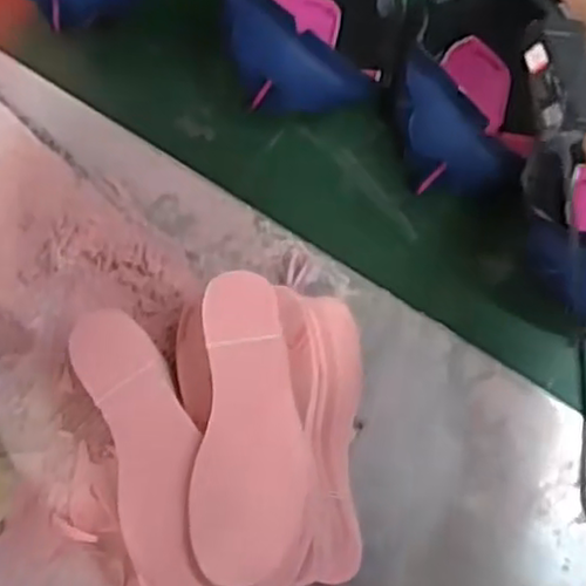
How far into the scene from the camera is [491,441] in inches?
24.16

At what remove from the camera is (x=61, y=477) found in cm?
60.9

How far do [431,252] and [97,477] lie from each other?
0.330 metres

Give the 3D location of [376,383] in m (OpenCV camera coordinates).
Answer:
(0.066, 0.073, 0.633)

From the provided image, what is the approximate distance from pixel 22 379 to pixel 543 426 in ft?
1.364

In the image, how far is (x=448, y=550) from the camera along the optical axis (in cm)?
59.9

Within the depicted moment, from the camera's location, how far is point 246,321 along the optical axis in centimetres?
53.9

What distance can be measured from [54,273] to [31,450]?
14.9 centimetres

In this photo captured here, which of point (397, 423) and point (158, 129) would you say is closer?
point (397, 423)

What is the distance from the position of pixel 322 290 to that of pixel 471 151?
6.19 inches

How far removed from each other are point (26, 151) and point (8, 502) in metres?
0.298

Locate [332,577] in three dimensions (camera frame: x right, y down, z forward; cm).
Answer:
(2.8, 20.4, 55.7)

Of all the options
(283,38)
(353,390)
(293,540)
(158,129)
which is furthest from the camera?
(158,129)

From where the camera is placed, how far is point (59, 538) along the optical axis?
1.972ft

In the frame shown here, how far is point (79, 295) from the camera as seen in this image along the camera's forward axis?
0.651 metres

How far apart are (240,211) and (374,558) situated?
304mm

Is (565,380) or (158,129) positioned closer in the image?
(565,380)

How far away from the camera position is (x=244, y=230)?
67.0cm

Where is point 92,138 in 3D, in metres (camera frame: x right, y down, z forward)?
(-0.179, -0.136, 0.703)

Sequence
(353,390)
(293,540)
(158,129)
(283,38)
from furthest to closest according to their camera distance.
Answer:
(158,129)
(283,38)
(353,390)
(293,540)

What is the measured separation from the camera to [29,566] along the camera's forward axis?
59.7cm

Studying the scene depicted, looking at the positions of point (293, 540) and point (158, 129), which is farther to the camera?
point (158, 129)

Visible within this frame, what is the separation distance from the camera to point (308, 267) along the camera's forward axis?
0.649m
